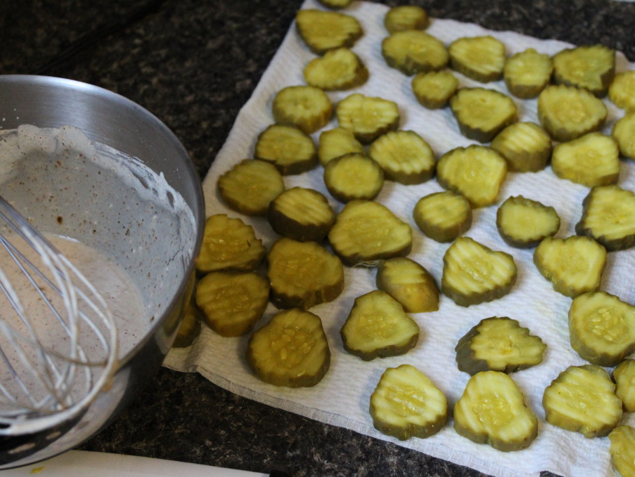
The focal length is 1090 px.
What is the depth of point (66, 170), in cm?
46.3
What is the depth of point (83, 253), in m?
0.465
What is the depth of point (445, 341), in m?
0.454
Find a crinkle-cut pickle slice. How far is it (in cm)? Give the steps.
Location: (498, 347)
Edges: (455, 350), (546, 345)
Apparent span = √((546 - 455)² + (350 - 345)²) = 91 px
True span ≈ 3.7 cm
Distance from the camera = focal length · true span / apparent span = 1090 · 3.7 / 91 = 44.3 cm
